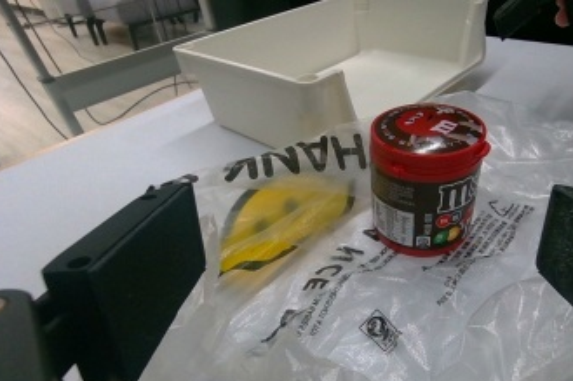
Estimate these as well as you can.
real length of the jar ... 9 cm
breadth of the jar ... 6 cm
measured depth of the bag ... 18 cm
